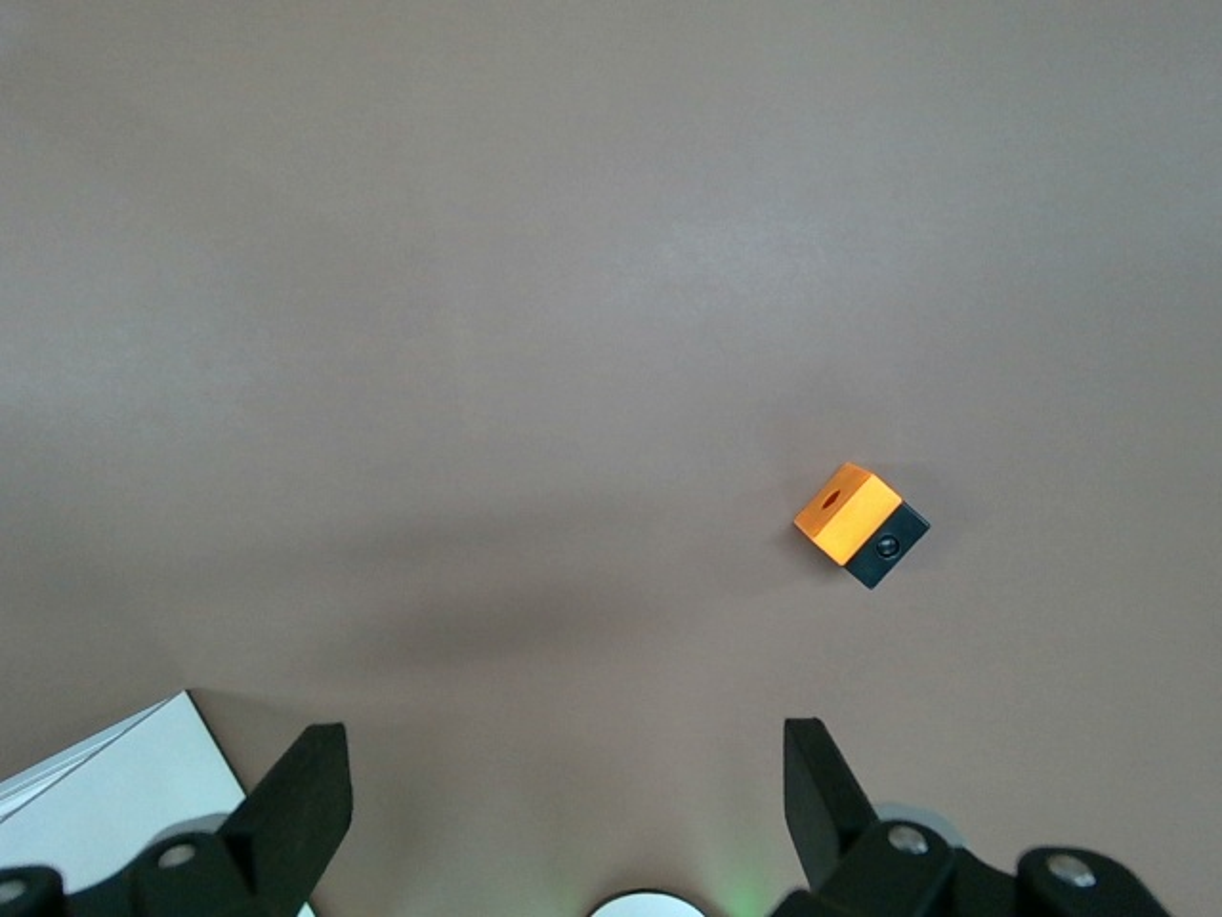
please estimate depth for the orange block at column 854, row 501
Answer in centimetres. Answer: Close to 58.3 centimetres.
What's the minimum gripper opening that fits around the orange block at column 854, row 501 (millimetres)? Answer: It measures about 70 millimetres.
